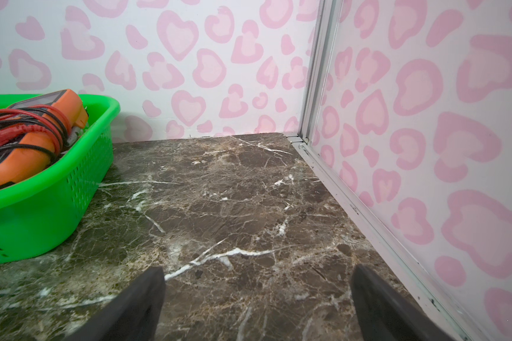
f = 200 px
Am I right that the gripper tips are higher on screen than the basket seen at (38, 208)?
No.
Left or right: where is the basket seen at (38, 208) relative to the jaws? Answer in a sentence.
With the gripper as reference, the basket seen at (38, 208) sits to the left.
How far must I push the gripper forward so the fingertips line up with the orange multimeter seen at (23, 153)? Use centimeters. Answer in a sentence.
The fingertips would draw even with the orange multimeter seen at (23, 153) after a forward move of 10.0 cm.
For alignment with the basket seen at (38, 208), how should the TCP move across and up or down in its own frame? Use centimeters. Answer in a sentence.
The in-plane displacement from the gripper axis to the basket seen at (38, 208) amounts to 20.3 cm to the left and 2.7 cm down.
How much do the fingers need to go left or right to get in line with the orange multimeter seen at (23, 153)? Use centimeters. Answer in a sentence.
Centering the tool tip on the orange multimeter seen at (23, 153) calls for a sideways translation of 21.3 cm to the left.
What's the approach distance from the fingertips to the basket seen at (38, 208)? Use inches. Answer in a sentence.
Counting only the direction the gripper points, the basket seen at (38, 208) is ahead of the jaw tips by 3.2 in.
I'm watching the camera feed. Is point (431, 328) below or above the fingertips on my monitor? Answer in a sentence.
In the picture, point (431, 328) is below the fingertips.
